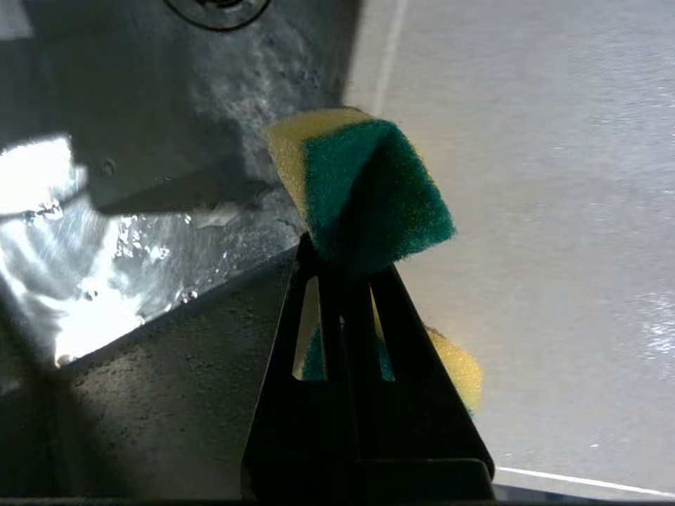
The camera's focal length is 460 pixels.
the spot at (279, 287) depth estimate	40.1 centimeters
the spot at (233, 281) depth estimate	39.3 centimeters
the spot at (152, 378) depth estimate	32.5 centimeters
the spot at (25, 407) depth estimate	28.8 centimeters
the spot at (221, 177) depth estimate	37.2 centimeters
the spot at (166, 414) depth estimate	30.3 centimeters
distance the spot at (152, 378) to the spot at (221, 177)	16.6 centimeters
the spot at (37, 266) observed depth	30.1 centimeters
